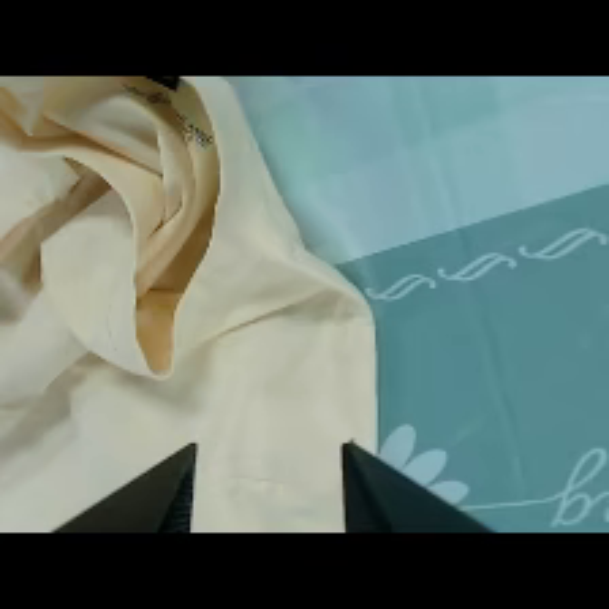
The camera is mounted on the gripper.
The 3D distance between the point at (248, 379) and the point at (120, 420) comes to 10.0 centimetres.
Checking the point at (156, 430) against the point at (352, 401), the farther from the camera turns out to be the point at (156, 430).
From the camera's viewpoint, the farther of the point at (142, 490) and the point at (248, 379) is the point at (248, 379).
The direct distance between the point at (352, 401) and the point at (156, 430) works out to 13.3 centimetres.
